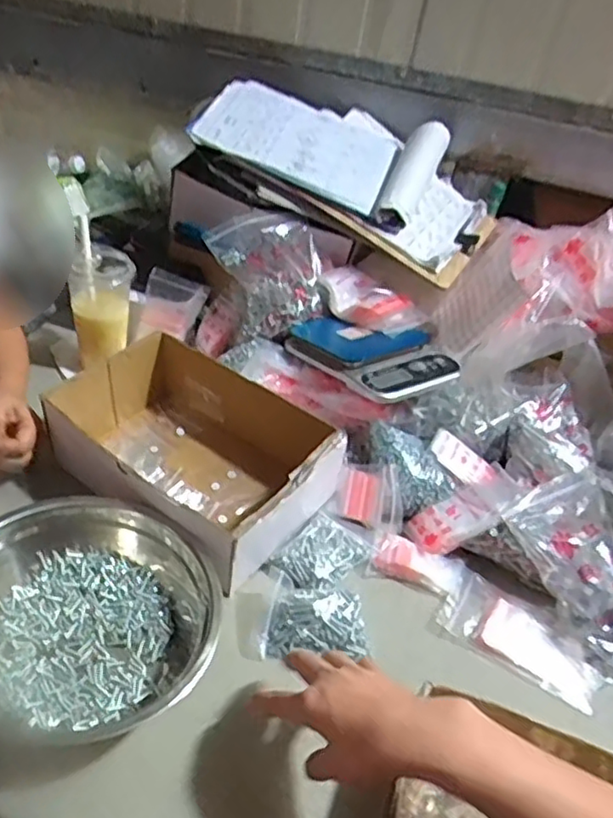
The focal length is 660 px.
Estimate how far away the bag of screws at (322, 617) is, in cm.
65.4
